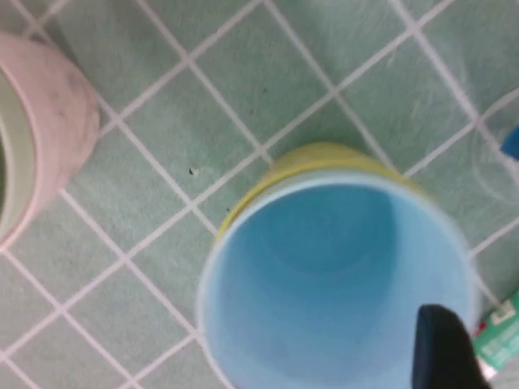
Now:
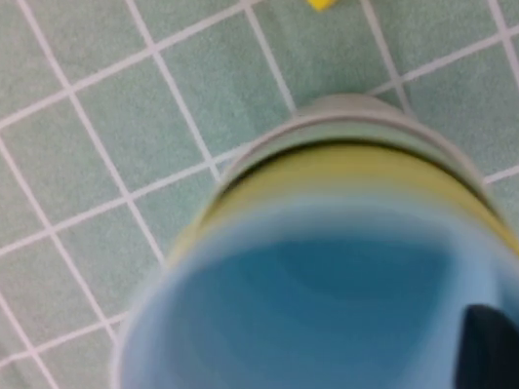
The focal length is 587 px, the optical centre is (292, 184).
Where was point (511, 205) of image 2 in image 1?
[179, 112]
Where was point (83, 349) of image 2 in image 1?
out of view
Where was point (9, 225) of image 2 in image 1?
out of view
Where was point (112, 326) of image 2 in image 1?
out of view
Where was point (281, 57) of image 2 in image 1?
out of view
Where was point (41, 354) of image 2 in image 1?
out of view
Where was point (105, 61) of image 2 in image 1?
out of view
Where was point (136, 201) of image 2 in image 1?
out of view
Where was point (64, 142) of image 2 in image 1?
out of view
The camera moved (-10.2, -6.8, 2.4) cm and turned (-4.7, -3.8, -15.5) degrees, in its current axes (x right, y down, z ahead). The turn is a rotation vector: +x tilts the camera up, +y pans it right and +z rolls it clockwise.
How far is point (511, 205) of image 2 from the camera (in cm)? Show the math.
Same point in image 1: (179, 112)
Lens distortion: small
Without the rotation = (179, 112) rotated by (4.7, 3.8, 15.5) degrees = (247, 41)
Disparity in x = 247 - 511 = -264 px
Pixels from centre = 247 - 292 = -45 px
Depth = (focal length * move right - pixels from centre * move ahead) / disparity = (587 * (-10.2) - (-45) * 2.4) / (-264) = (-5987.4 - (-108)) / (-264) = -5879.4 / (-264) = 22.3 cm
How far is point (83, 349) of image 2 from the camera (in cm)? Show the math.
Same point in image 1: out of view, so can't triangulate
Estimated depth: about 26.9 cm
